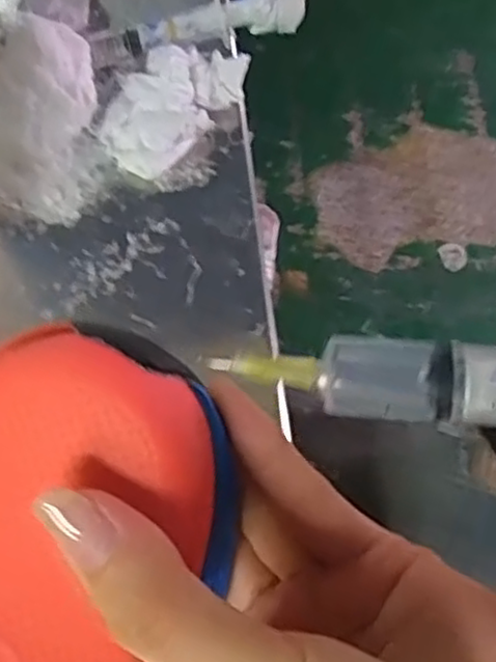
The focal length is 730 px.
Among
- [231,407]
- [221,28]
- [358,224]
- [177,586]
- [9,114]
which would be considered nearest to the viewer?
[177,586]

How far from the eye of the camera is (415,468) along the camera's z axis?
0.447m

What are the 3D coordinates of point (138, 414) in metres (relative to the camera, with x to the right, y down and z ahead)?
(-0.023, 0.018, 0.155)

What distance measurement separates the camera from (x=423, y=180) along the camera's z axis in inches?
48.11

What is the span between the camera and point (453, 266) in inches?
46.00

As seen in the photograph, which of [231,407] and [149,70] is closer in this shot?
[231,407]

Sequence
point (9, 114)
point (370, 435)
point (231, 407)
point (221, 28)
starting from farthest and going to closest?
point (370, 435) > point (221, 28) > point (9, 114) > point (231, 407)

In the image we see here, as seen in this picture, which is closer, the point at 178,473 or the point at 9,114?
the point at 178,473

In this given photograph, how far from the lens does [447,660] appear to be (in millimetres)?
170

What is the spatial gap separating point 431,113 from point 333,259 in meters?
0.362

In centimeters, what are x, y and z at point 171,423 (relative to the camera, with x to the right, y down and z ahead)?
(-1.7, 2.0, 16.1)

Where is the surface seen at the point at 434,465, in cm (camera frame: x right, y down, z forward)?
(10.9, 7.8, 44.5)

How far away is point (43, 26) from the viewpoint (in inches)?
12.72

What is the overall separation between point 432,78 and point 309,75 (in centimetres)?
23.2

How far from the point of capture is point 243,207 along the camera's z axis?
34.2 cm

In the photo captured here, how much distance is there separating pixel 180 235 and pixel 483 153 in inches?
40.98

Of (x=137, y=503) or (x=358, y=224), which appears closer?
(x=137, y=503)

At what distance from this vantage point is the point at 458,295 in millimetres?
1140

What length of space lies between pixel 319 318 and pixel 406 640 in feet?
3.033

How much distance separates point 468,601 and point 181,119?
249 millimetres

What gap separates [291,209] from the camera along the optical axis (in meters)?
1.191

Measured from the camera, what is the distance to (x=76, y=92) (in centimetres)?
32.0

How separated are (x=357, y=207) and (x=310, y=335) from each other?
0.826 ft
